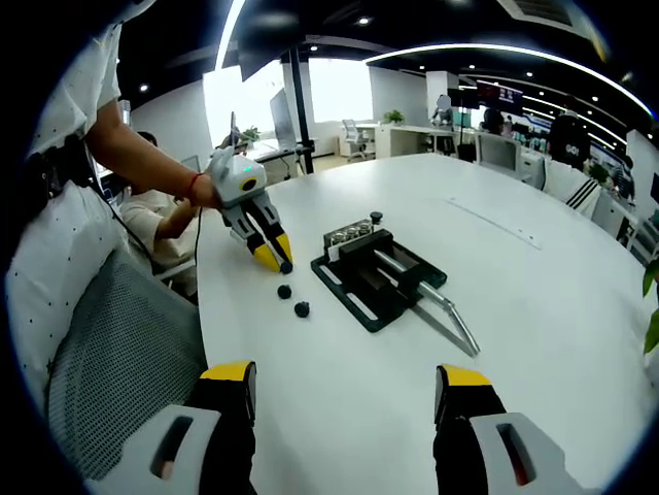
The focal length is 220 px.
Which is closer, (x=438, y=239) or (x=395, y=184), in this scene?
(x=438, y=239)

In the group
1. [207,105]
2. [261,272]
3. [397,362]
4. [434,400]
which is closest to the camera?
[434,400]

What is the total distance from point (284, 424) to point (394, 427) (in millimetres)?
98

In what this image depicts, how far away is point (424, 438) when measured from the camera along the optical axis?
131mm

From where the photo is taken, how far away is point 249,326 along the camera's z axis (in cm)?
24.8

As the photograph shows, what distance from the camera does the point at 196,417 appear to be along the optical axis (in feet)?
0.226

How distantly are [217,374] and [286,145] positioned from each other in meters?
0.913

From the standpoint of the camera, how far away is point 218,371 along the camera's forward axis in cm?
11.6

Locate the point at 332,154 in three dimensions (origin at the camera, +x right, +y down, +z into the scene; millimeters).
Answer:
(-183, -2595, 4808)

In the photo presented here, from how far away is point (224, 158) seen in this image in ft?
0.817

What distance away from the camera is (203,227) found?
0.508 metres

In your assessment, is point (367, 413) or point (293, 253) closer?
point (367, 413)

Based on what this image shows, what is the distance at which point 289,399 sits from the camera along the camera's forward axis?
17.4cm

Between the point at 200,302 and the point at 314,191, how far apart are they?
45.1 cm

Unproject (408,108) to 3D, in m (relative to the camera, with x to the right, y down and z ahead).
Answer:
(1.857, -4.150, 4.648)

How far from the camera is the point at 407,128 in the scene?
321.3 centimetres

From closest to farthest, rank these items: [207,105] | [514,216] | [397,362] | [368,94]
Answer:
[397,362]
[514,216]
[207,105]
[368,94]

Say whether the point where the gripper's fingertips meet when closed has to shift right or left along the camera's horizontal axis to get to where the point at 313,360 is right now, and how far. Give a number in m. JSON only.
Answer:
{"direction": "left", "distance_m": 0.031}

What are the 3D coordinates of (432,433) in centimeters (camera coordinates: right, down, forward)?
(8.1, 14.9, 13.3)

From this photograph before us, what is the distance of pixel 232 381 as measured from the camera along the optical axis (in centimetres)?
10.9

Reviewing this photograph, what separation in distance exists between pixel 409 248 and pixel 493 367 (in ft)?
0.758

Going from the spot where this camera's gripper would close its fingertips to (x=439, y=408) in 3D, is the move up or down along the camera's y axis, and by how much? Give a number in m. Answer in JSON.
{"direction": "down", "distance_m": 0.030}

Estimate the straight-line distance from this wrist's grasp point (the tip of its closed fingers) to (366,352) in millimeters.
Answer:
95

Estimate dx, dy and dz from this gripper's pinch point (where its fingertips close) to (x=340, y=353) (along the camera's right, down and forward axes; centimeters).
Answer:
(-0.3, 3.3, 8.8)

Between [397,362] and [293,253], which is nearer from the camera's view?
[397,362]

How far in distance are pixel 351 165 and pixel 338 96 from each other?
4.649m

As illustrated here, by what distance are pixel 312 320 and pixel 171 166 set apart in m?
0.351
